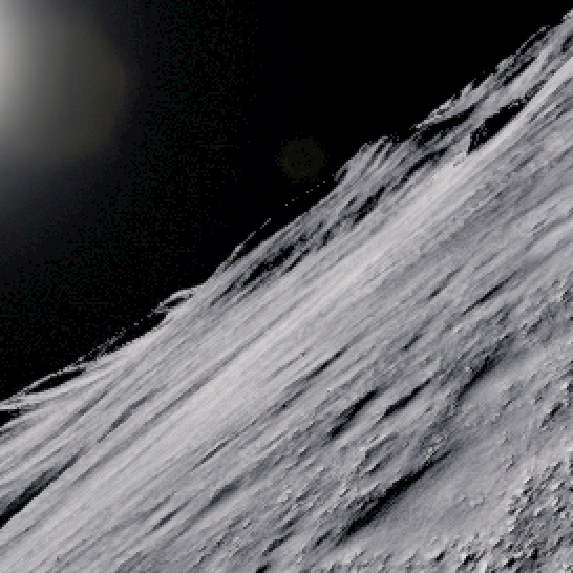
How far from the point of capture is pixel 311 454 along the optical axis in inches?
314

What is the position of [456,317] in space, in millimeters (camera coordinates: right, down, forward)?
(2303, 399, 8827)

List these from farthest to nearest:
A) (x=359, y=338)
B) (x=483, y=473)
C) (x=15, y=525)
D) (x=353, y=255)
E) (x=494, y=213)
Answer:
(x=353, y=255)
(x=15, y=525)
(x=494, y=213)
(x=359, y=338)
(x=483, y=473)

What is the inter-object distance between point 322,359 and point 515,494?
8.33 meters

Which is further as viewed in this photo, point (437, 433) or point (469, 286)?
point (469, 286)

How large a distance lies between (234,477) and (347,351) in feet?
10.4

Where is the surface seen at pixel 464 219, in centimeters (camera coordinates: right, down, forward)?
(460, -173, 1653)

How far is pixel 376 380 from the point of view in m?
8.79

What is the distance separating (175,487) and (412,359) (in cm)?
469

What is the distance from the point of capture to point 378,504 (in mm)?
5581

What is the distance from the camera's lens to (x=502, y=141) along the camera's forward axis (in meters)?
31.5

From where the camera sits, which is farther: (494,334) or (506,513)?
(494,334)

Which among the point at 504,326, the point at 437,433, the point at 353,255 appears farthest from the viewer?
the point at 353,255

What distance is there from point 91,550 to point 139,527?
1245mm

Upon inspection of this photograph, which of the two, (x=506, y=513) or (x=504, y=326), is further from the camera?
(x=504, y=326)

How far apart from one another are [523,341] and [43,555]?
11.7 m

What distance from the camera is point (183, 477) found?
11.6m

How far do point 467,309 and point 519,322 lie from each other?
1.83 metres

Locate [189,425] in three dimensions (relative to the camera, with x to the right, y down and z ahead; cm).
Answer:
(-220, 331, 1825)

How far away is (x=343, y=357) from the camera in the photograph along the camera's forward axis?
1150cm

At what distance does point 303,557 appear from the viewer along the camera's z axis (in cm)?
574

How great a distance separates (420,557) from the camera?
14.7 ft

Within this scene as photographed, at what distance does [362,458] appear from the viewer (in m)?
6.75
